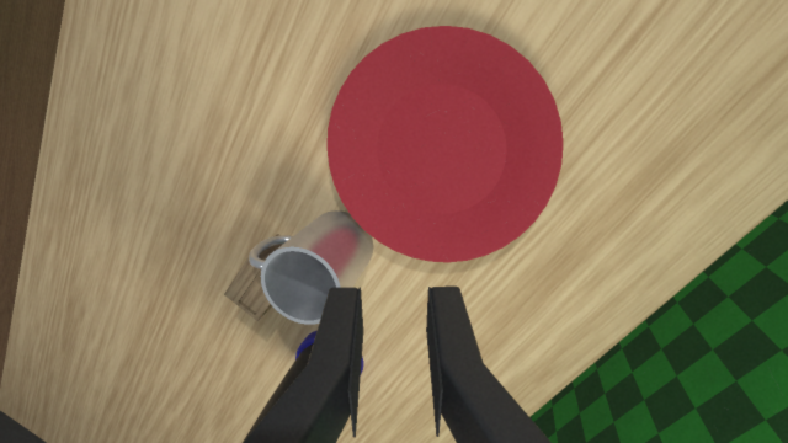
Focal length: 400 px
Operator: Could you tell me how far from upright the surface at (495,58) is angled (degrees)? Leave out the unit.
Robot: 67
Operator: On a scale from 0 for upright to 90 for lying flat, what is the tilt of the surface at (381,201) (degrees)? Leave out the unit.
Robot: 69
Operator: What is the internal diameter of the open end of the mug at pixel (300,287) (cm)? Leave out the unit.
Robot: 7.4
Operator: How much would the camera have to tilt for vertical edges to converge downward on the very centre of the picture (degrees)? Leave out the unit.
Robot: 25
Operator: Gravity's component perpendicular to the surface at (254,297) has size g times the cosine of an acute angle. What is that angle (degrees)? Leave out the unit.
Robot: 0
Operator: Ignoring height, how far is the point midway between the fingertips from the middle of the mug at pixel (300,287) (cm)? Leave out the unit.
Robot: 18.3
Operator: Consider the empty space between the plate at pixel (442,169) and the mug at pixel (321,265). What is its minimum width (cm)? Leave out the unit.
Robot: 0.6
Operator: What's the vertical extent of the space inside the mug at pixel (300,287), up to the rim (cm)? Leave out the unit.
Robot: 10.4
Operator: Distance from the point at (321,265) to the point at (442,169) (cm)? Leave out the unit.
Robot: 18.8
